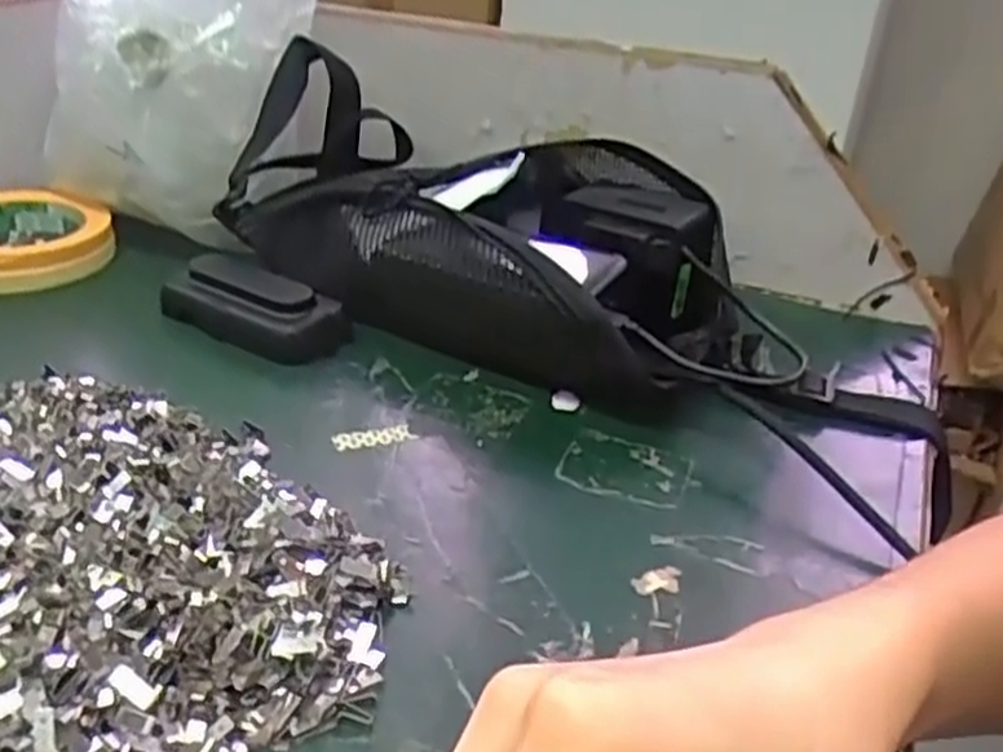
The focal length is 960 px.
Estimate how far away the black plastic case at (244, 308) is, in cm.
51.3
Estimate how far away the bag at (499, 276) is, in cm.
53.9
